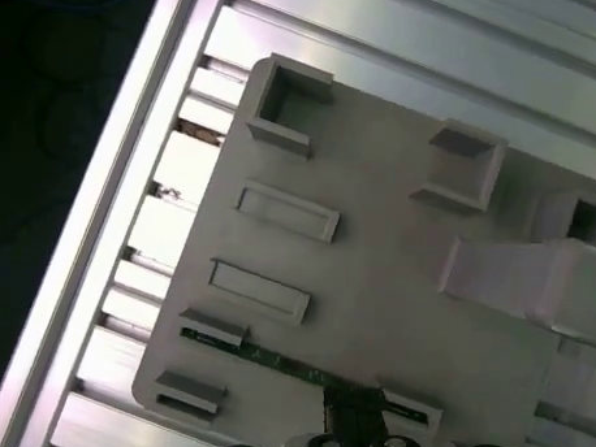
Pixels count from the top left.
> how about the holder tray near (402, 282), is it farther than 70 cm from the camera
No
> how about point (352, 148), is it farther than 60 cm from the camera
No
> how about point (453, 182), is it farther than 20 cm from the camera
Yes
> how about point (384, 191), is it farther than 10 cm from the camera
Yes
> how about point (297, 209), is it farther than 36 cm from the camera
No
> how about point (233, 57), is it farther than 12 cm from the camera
Yes
